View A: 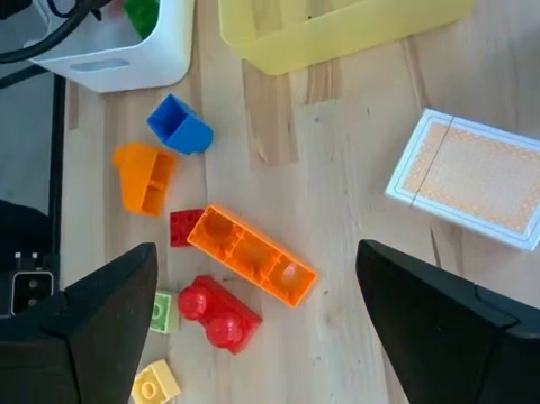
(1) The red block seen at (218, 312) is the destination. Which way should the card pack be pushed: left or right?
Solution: left
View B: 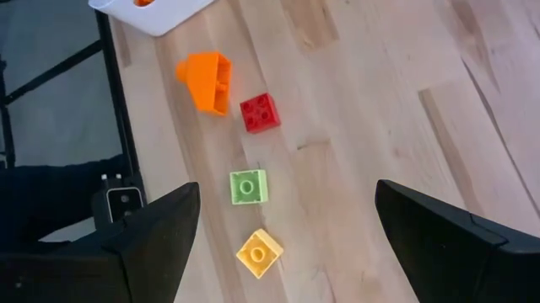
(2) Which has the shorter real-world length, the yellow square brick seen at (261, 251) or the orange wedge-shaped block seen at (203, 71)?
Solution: the yellow square brick
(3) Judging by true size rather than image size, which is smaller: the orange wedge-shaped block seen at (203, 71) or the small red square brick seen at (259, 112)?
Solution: the small red square brick
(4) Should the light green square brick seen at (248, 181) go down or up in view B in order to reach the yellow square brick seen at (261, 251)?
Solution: down
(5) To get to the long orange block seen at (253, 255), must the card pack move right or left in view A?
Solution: left
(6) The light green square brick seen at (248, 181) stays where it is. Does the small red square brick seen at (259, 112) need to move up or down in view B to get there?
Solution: down
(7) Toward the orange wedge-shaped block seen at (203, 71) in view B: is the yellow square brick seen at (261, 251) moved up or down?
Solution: up
